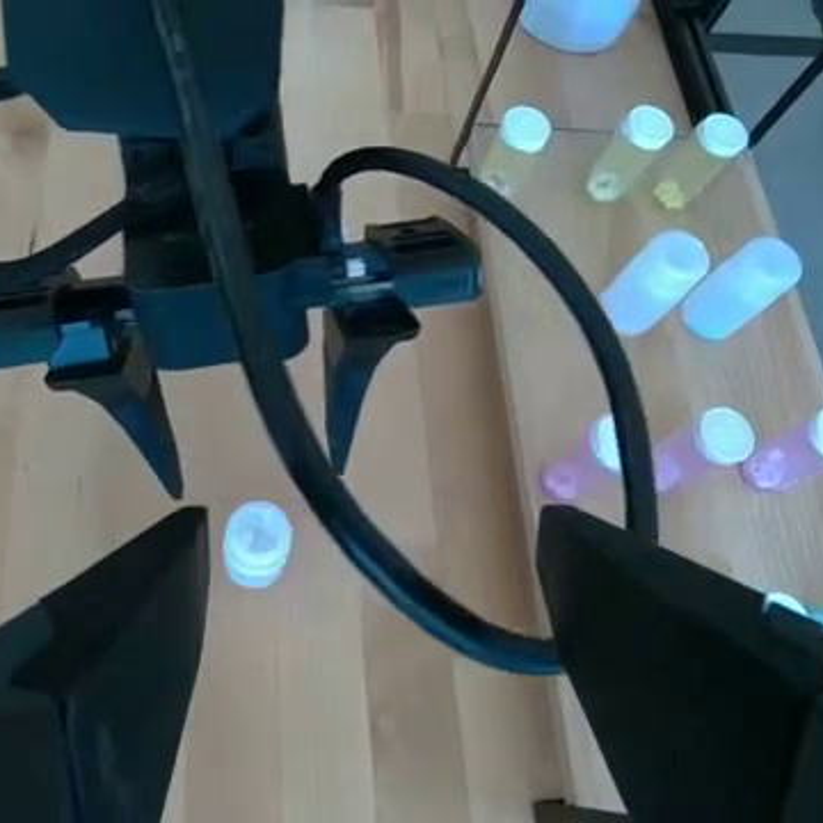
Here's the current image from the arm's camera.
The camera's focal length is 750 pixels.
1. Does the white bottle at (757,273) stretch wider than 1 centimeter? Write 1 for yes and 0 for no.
1
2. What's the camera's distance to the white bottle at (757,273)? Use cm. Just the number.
39.1
